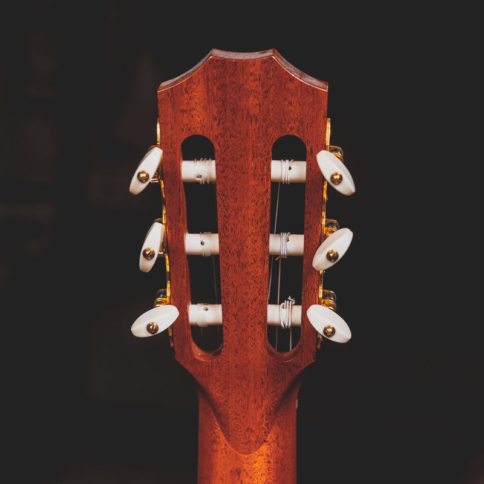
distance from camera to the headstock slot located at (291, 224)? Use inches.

~24.3 inches

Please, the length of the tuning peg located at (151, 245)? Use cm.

~2.3 centimeters

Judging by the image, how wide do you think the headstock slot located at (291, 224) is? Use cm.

~1.7 centimeters

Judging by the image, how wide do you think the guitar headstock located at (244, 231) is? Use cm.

~8.4 centimeters

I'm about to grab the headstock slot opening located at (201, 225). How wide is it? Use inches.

~0.6 inches

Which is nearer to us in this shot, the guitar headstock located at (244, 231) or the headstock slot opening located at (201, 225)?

The guitar headstock

